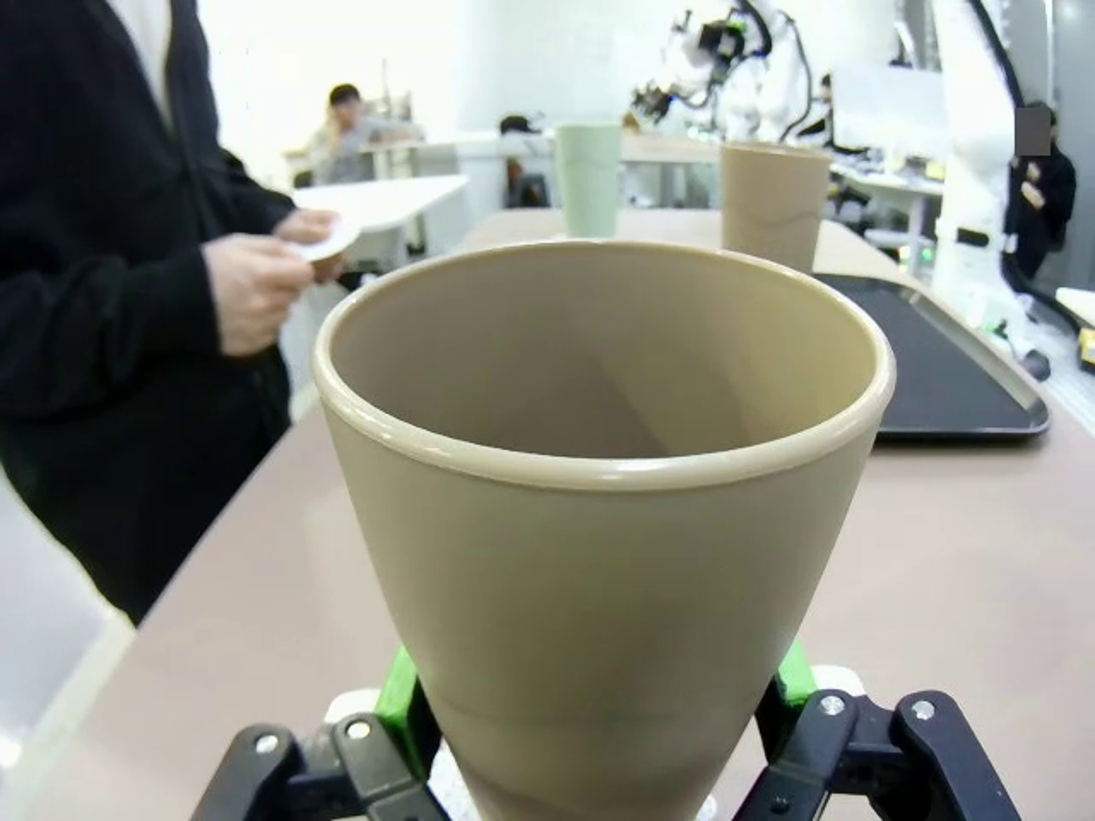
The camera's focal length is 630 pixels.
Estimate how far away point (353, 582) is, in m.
0.273
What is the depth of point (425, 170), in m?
3.685
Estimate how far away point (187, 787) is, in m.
0.172
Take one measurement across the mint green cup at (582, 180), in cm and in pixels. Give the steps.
True size: about 7.4 cm
Edge pixels: (558, 180), (618, 180)
Apparent size = 618 - 558 = 60 px
